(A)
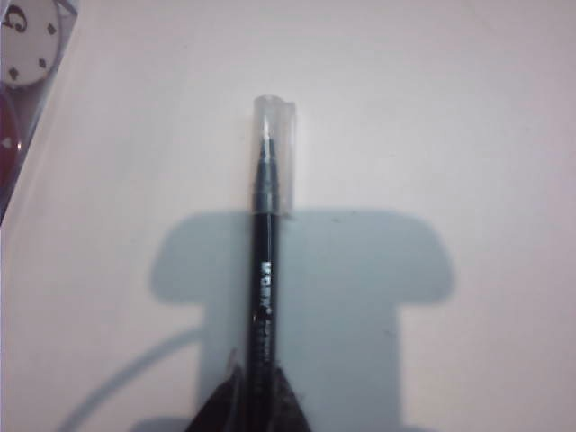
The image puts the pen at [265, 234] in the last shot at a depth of 0.115 meters.
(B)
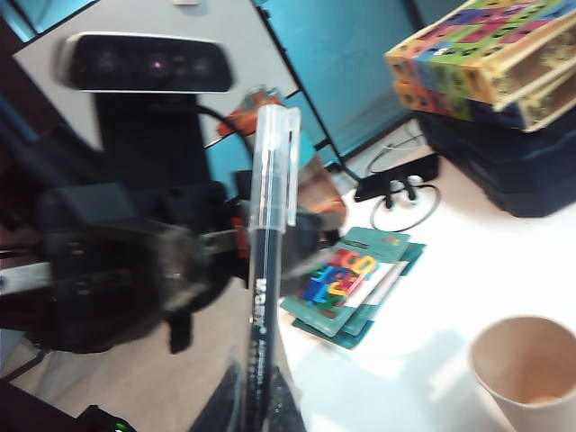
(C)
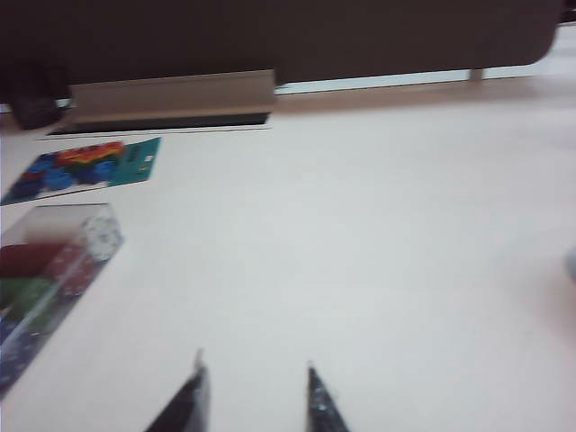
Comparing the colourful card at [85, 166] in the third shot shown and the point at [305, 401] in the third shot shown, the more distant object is the colourful card at [85, 166] in the third shot shown.
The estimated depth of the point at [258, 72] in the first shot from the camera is 0.133 meters.
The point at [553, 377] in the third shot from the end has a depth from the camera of 0.101 meters.
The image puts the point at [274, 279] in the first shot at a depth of 0.112 meters.
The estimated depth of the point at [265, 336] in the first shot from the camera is 0.107 meters.
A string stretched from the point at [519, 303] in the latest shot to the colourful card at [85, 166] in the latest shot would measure 0.496 meters.
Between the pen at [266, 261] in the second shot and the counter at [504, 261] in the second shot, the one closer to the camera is the pen.
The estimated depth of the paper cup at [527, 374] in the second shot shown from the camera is 0.328 meters.
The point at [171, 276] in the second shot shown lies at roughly 0.117 meters from the camera.
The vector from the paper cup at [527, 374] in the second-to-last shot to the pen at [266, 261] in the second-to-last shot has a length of 0.320 meters.
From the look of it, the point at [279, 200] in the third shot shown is 0.417 meters from the camera.
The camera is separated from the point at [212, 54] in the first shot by 0.136 meters.
